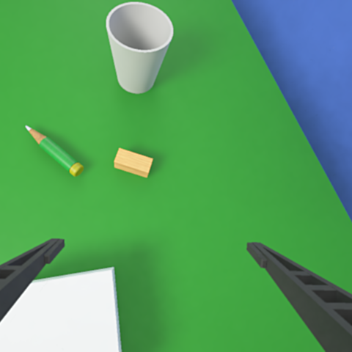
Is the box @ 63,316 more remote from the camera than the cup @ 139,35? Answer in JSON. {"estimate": false}
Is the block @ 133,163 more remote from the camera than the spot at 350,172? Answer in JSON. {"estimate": false}
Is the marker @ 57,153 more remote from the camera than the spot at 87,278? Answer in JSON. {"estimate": true}
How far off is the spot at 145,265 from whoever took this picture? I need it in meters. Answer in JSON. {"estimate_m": 0.268}
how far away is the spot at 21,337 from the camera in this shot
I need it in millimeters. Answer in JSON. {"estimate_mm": 182}
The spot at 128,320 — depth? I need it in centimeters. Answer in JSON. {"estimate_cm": 24.7}
